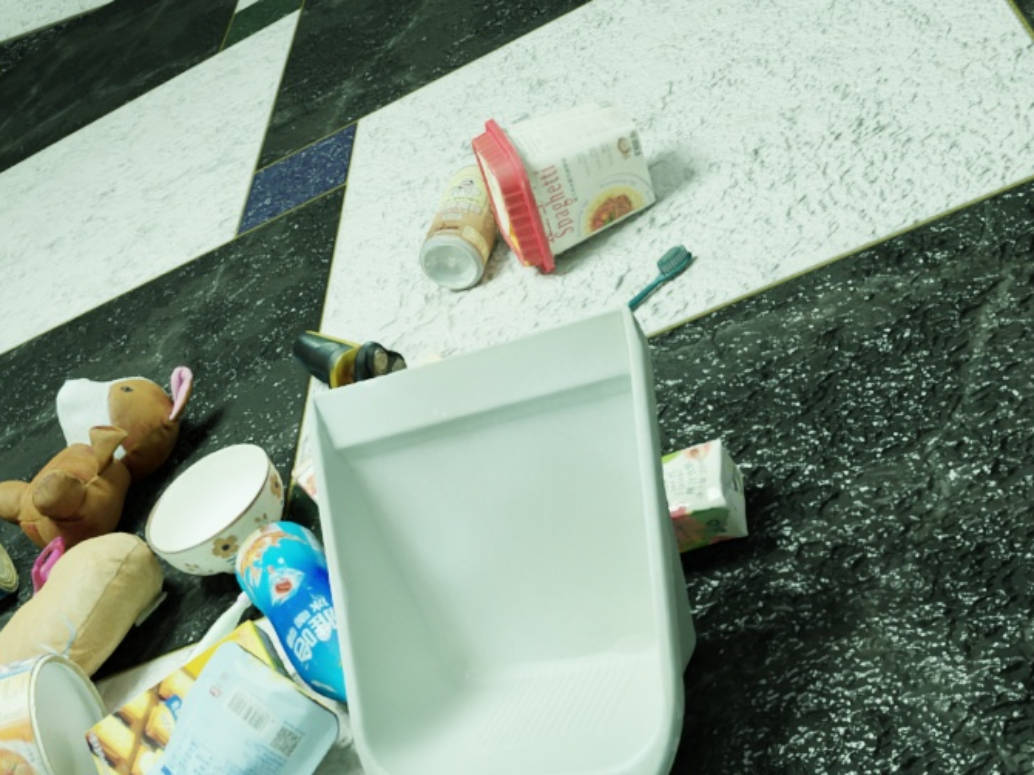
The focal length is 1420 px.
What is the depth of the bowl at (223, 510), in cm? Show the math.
Opposite edges: (265, 451), (166, 563)
Real size ≈ 11.7 cm
Size in the image = √((265 - 166)² + (563 - 451)²) = 149 px
Depth = focal length · real size / size in the image = 1420 · 11.7 / 149 = 111.5 cm
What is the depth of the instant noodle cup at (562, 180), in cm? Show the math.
Opposite edges: (493, 119), (544, 272)
Real size ≈ 13.5 cm
Size in the image = √((544 - 493)² + (272 - 119)²) = 161 px
Depth = focal length · real size / size in the image = 1420 · 13.5 / 161 = 119.1 cm
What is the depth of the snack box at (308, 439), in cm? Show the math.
Opposite edges: (441, 354), (312, 500)
Real size ≈ 15.3 cm
Size in the image = √((441 - 312)² + (500 - 354)²) = 195 px
Depth = focal length · real size / size in the image = 1420 · 15.3 / 195 = 111.4 cm
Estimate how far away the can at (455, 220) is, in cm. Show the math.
Opposite edges: (477, 165), (429, 279)
Real size ≈ 11.0 cm
Size in the image = √((477 - 429)² + (279 - 165)²) = 124 px
Depth = focal length · real size / size in the image = 1420 · 11.0 / 124 = 126.0 cm
